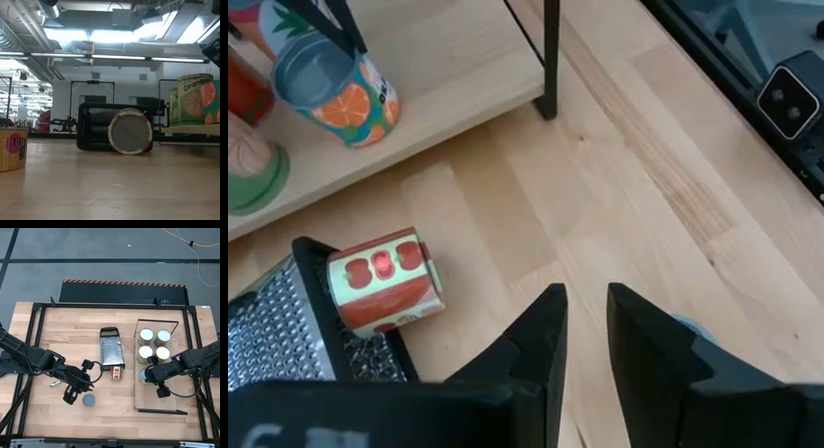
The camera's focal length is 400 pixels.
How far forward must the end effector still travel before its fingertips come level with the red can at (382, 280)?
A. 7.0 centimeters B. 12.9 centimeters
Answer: B
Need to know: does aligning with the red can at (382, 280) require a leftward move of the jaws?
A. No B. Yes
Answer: B
